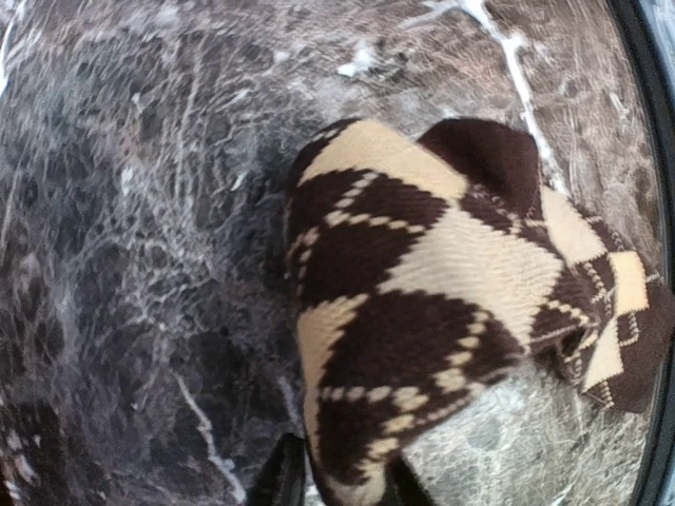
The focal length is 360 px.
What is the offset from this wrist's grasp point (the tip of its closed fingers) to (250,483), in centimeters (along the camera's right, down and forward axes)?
(-3.1, 3.1, 2.1)

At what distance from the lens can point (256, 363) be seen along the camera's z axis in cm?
11.5

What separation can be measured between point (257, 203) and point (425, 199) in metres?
0.061

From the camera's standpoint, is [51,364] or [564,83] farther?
[564,83]

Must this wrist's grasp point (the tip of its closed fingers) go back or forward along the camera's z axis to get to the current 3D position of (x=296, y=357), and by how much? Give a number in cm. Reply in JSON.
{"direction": "forward", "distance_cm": 2.4}

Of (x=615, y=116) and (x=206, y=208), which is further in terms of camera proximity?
(x=615, y=116)

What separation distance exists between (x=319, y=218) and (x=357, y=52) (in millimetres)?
86

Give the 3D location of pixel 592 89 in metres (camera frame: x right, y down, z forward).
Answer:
(0.134, -0.084, 0.137)

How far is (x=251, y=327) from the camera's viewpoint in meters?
0.115

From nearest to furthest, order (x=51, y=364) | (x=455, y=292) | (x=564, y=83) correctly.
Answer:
(x=455, y=292) → (x=51, y=364) → (x=564, y=83)

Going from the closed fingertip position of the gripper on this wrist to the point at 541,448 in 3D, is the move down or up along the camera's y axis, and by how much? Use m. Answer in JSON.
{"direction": "down", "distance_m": 0.035}

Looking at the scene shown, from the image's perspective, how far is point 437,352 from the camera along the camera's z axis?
51mm

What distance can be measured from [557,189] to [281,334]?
4.96 inches

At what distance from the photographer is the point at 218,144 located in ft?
0.376

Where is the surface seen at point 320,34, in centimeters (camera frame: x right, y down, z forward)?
(-0.3, -8.3, 12.0)

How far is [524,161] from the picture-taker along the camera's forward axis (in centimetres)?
10.2

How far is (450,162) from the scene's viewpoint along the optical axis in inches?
4.25

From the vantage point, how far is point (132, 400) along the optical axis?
0.109 meters

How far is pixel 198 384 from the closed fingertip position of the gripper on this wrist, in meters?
0.052

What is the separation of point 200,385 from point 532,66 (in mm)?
189

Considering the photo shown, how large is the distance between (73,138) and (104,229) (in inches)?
1.53

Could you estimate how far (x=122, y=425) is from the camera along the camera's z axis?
108mm

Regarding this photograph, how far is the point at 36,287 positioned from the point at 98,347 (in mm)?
35

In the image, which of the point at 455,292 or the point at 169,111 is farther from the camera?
the point at 169,111

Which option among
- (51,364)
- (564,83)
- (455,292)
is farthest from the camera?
(564,83)

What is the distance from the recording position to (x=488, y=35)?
0.424 ft

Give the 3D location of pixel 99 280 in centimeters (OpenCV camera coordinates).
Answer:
(-8.0, 0.9, 10.8)
